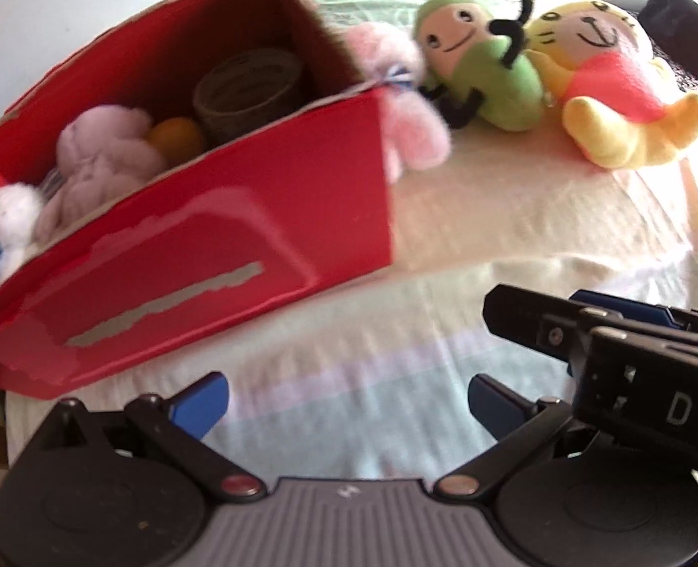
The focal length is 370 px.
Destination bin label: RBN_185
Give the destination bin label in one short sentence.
The destination bin label is RBN_185.

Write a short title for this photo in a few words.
Soft toys and a red box

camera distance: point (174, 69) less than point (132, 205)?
no

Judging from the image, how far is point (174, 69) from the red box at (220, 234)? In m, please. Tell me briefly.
From point (174, 69) to the red box at (220, 234) it is 0.186m.

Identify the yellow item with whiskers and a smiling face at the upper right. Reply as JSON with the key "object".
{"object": "plush toy"}

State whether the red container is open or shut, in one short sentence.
The red container is open.

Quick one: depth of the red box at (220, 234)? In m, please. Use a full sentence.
The picture puts the red box at (220, 234) at a depth of 0.136m.

